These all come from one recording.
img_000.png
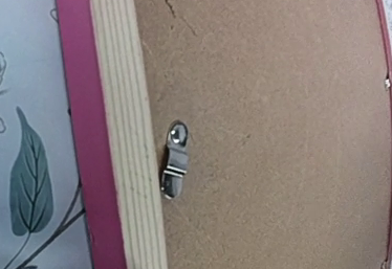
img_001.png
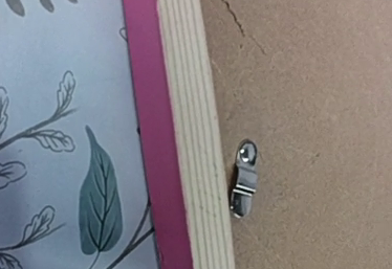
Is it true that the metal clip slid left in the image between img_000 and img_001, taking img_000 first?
no
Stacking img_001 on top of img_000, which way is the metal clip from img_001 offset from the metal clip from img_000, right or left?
right
